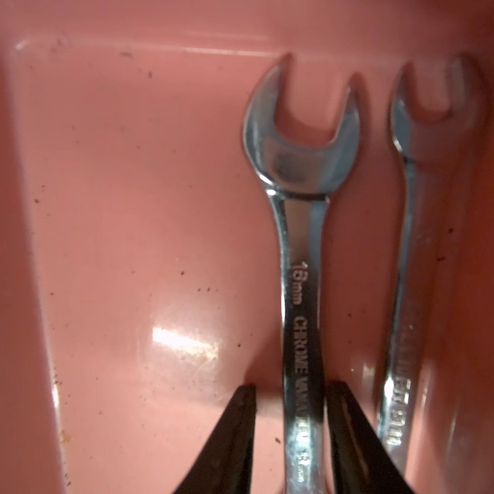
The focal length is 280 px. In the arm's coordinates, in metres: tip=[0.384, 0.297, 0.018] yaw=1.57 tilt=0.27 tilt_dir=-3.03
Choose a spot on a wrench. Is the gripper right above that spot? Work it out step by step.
Wrench: pixel (302, 173)
Spot straight below the gripper: (290, 400)
Offset right in the picture ~ 0.003 m
Offset up in the picture ~ 0.071 m
Picture right, in the arm's axes = (cos(yaw), sin(yaw)) = (cos(1.57), sin(1.57)) = (0.001, 1.000)
Picture up, in the arm's axes = (-sin(yaw), cos(yaw)) = (-1.000, 0.001)
Move = offset right * picture right + offset up * picture up = 0.003 * (0.001, 1.000) + 0.071 * (-1.000, 0.001) = (-0.071, 0.003) m
Target = tip + move = (0.384, 0.297) + (-0.071, 0.003) = (0.313, 0.300) m
Distance to move = sqrt((-0.071)**2 + 0.003**2) = 0.071 m
Lined up (within 0.02 m)? 0.071 >= 0.02, so no
